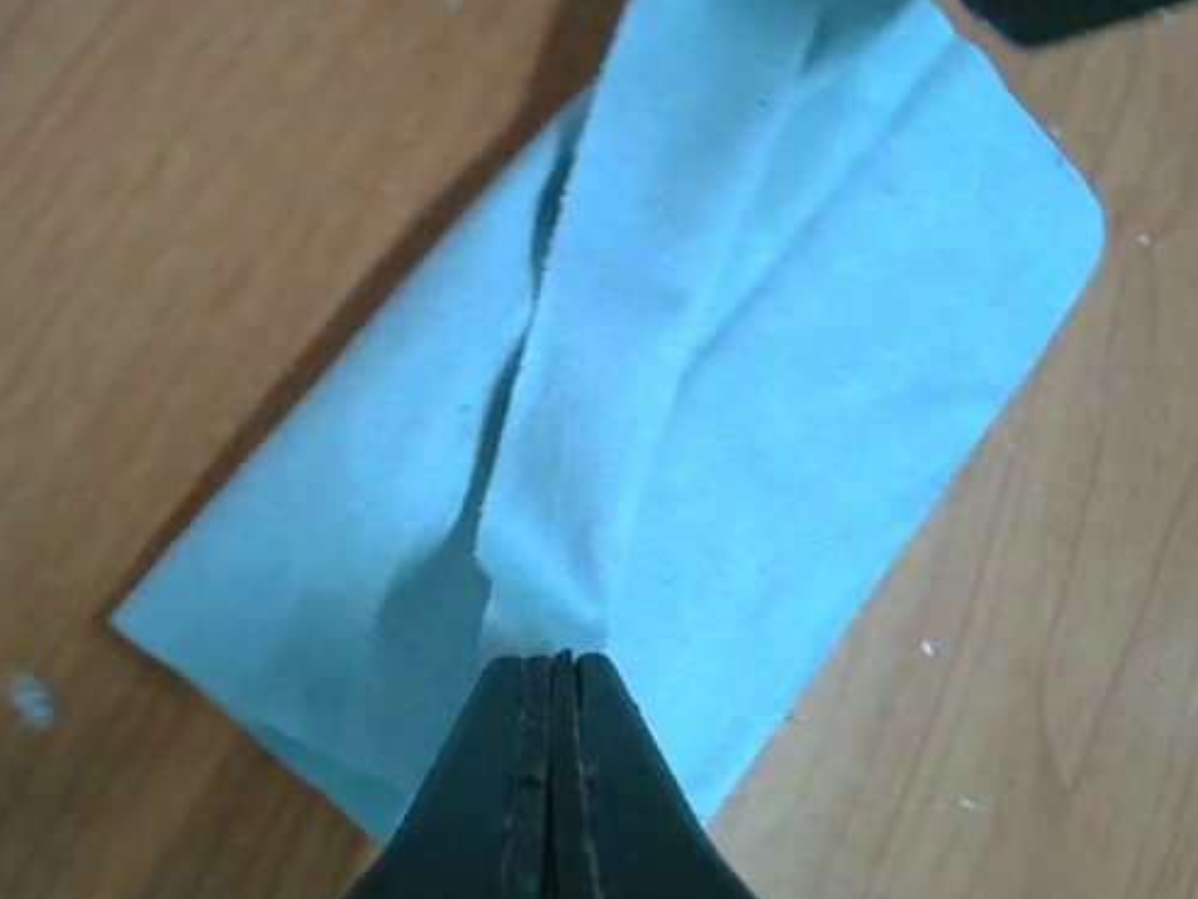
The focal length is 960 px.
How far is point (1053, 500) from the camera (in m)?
0.140
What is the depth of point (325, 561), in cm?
10.7
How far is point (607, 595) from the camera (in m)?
0.114
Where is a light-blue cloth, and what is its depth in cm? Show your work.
Position in the image: (668, 400)
Endpoints: (341, 807), (946, 22)
Span in the image = √((946 - 341)² + (807 - 22)²) = 991 px
True span ≈ 13.4 cm
Depth = focal length · true span / span in the image = 960 · 13.4 / 991 = 13.0 cm
